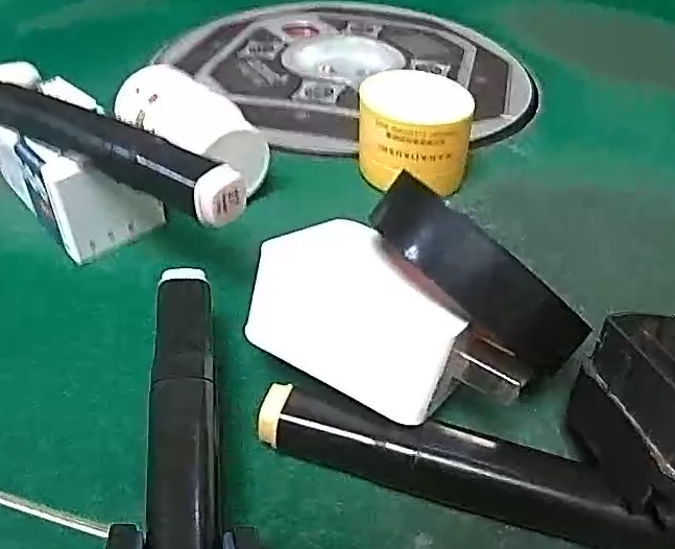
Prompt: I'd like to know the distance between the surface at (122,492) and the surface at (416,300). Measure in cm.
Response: 8.2 cm

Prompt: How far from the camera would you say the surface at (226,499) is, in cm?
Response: 14.0 cm

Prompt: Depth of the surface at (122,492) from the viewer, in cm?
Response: 13.9 cm

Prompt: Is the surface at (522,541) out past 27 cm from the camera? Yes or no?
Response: No

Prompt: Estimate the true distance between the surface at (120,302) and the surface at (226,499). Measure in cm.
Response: 7.6 cm

